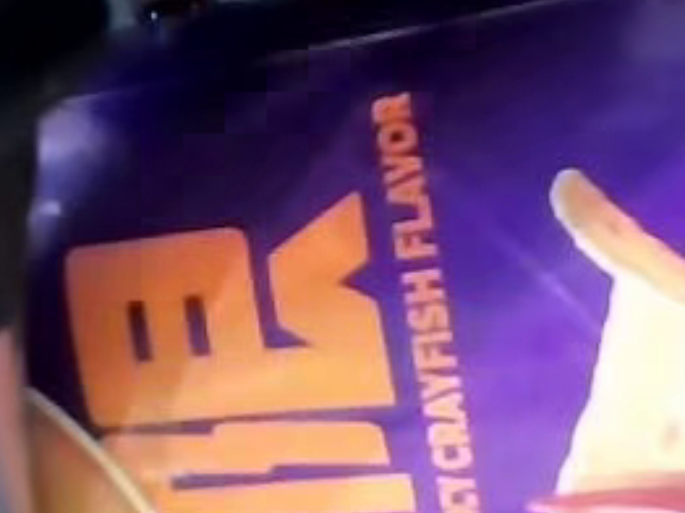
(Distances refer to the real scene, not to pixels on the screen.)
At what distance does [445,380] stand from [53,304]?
1.72 inches

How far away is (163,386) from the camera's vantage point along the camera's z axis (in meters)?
0.09

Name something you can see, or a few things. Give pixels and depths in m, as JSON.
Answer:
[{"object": "tall purple cardboard chips can", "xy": [566, 304], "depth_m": 0.089}]

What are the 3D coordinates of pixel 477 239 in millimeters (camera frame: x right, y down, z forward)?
(14, -2, 87)

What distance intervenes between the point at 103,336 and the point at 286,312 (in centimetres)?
2.1

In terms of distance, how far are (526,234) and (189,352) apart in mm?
38

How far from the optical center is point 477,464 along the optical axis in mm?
92

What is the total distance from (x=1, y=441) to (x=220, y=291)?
2.8cm

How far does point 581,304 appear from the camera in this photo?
0.09 meters

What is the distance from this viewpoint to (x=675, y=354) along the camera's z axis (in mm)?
90

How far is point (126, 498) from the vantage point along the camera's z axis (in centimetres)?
9.1

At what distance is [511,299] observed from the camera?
3.48 inches

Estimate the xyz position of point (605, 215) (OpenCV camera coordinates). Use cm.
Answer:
(2.6, -0.4, 8.7)

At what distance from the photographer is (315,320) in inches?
3.43

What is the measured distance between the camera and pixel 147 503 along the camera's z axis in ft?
0.30
